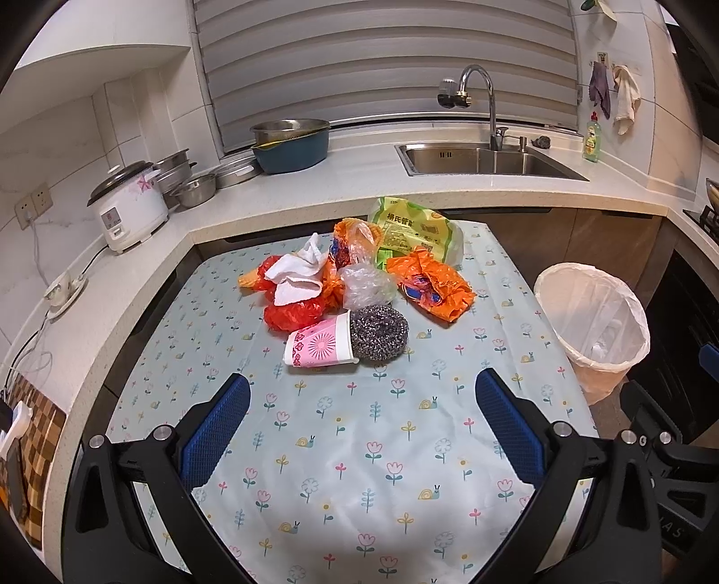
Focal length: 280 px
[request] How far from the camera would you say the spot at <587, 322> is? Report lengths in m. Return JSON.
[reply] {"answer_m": 0.448}
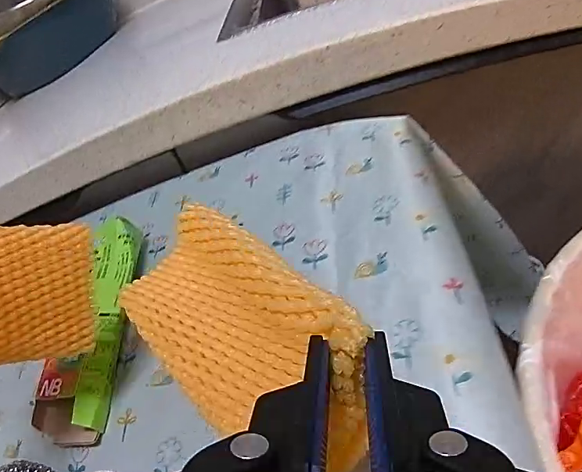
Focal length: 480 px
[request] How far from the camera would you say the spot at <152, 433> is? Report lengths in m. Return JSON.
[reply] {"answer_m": 0.240}
